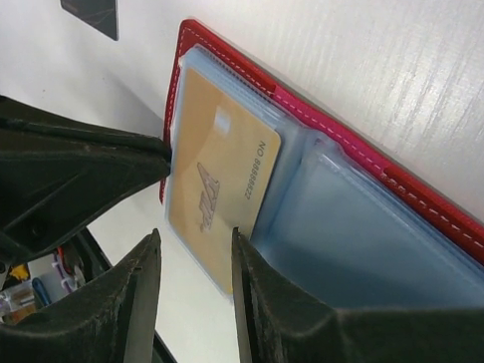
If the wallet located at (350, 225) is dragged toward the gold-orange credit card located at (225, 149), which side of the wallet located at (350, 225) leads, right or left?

Left.

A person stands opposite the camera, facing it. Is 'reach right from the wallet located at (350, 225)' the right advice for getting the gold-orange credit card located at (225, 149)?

Yes.

